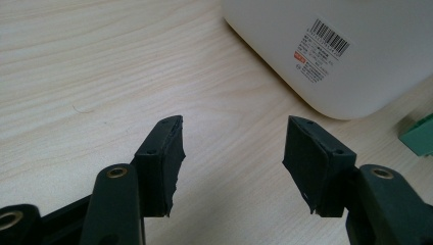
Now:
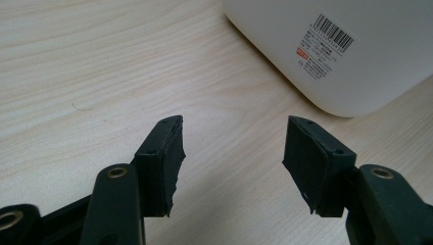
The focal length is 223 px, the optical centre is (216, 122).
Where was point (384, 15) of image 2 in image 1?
[378, 21]
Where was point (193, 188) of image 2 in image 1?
[192, 189]
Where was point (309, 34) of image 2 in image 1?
[307, 38]
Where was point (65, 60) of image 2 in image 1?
[66, 63]
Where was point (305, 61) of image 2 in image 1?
[303, 65]
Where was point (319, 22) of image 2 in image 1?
[315, 27]
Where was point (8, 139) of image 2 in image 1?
[9, 141]
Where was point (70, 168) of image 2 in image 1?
[71, 170]
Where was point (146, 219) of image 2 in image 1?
[146, 220]
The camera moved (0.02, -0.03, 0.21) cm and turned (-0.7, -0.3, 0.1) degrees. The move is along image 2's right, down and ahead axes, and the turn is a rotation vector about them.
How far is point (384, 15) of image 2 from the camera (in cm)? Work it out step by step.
In image 1: (378, 21)
Lens distortion: small
With the camera's turn undone = (378, 21) rotated by (0.7, 0.3, -0.1) degrees = (381, 17)
Disparity in x = 381 − 384 = -3 px, too small to triangulate
Depth by eye ≈ 10.2 cm
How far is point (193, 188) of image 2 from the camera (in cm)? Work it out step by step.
In image 1: (192, 189)
Lens distortion: small
With the camera's turn undone = (192, 189) rotated by (0.7, 0.3, -0.1) degrees = (193, 186)
Disparity in y = 186 − 188 = -2 px, too small to triangulate
Depth by eye ≈ 13.0 cm
